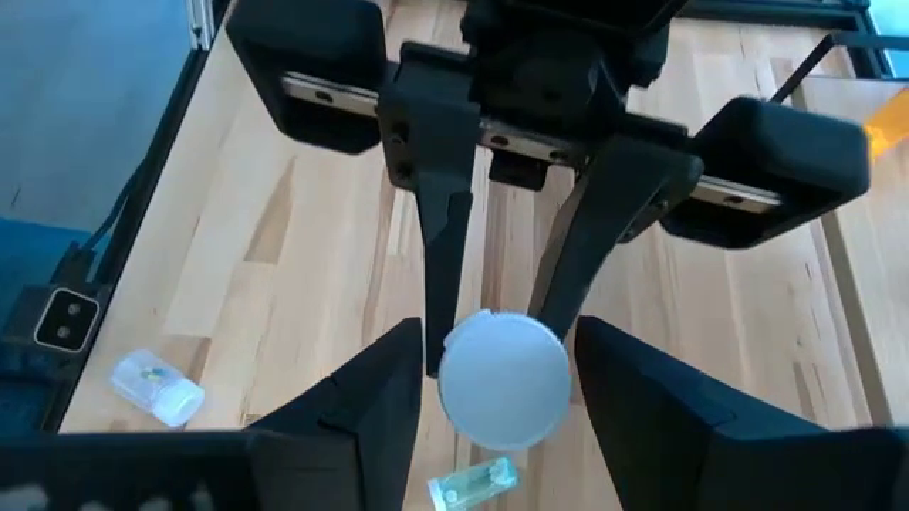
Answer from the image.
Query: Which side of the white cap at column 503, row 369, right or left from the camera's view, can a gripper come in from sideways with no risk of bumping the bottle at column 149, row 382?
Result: Right
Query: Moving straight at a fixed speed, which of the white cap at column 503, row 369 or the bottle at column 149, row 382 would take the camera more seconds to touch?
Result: The bottle
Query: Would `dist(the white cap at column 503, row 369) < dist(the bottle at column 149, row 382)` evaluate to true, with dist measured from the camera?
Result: Yes
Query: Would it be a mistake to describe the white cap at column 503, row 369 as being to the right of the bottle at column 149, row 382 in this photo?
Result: No
